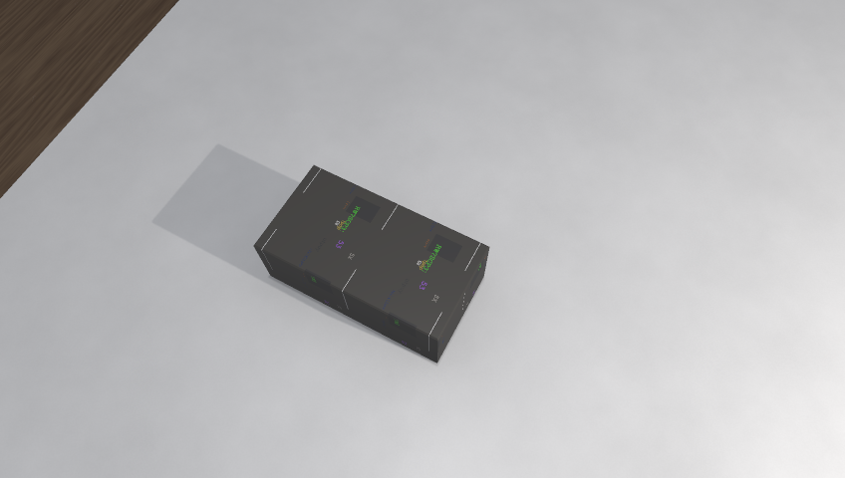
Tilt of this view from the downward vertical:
27°
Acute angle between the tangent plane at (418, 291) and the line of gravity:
90°
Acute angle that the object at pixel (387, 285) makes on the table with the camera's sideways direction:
28°
